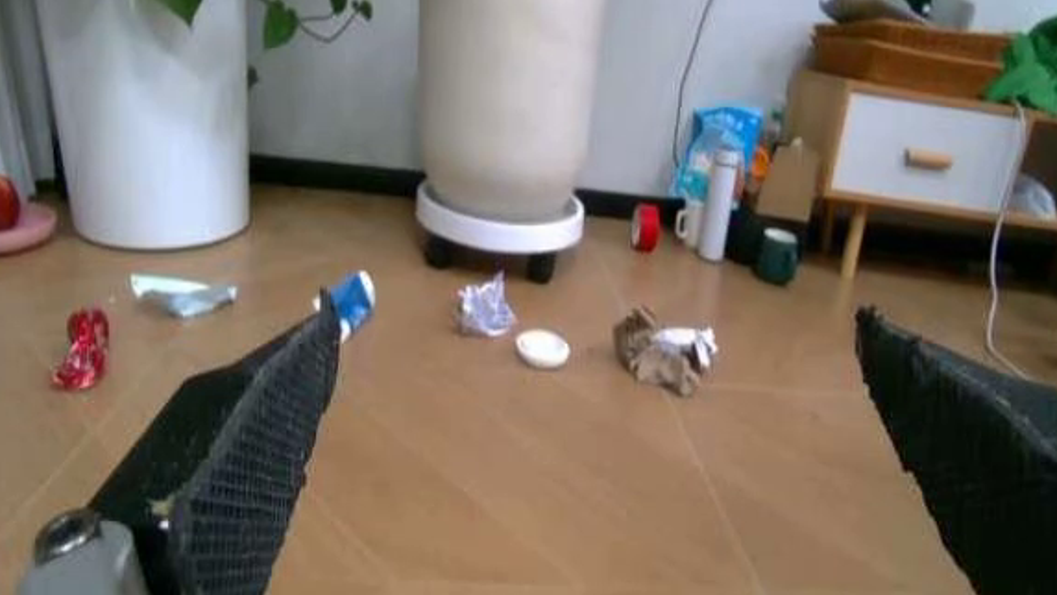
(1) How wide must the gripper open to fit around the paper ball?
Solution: ~3.7in.
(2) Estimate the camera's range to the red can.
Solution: ~32.7in.
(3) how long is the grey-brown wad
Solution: ~7.0in.
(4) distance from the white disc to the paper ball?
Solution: ~4.9in.
